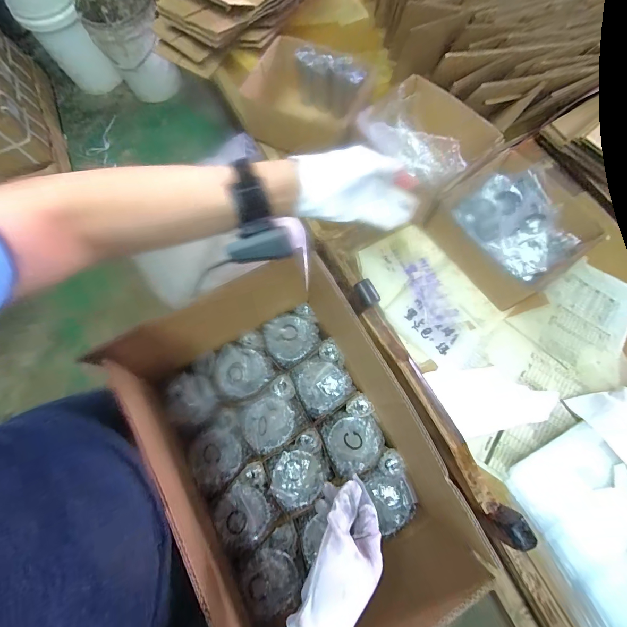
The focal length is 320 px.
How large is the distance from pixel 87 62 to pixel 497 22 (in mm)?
1968

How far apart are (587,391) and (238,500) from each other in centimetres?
60.3

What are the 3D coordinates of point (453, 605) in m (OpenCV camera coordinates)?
(0.158, 0.330, 0.358)

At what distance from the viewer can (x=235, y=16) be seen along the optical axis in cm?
63.7

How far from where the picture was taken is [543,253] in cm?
49.0

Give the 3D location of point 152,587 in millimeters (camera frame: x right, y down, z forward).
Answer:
(-142, 242, 280)

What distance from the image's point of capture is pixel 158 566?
31.1 centimetres

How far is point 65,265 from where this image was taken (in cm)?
27.2

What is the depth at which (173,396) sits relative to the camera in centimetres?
57.3

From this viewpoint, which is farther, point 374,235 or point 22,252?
point 374,235

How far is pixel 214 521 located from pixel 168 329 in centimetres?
35.6

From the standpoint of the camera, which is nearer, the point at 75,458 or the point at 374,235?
the point at 75,458

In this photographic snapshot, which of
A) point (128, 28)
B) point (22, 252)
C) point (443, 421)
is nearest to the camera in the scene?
point (22, 252)

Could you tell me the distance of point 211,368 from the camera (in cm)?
60.9

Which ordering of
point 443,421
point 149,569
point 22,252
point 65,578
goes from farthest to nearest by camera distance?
point 443,421 → point 149,569 → point 22,252 → point 65,578

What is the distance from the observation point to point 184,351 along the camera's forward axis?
0.603 meters

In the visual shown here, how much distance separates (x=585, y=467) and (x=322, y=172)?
1.748ft

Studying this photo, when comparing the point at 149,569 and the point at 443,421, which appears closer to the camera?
the point at 149,569

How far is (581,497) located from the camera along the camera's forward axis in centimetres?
43.6

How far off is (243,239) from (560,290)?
0.522 meters

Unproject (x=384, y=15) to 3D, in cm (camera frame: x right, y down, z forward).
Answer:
(14.7, -61.9, 65.9)

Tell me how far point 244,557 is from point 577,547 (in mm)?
500

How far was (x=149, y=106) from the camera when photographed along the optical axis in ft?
5.800
